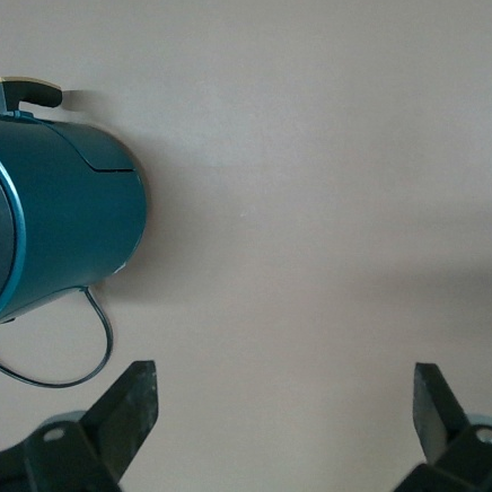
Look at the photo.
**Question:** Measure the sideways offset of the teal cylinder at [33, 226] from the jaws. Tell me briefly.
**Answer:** 24.1 centimeters left, more or less.

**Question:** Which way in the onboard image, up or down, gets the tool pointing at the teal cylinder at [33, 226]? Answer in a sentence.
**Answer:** Shift up.

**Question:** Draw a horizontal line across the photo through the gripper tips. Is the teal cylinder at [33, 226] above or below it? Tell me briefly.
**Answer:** The teal cylinder at [33, 226] appears above the gripper tips in the photo.

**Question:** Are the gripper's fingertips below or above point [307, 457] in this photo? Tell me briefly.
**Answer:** The gripper's fingertips appear above point [307, 457] in the photo.

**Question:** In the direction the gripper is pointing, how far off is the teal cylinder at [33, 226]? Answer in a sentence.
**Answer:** It's 22.9 centimeters.

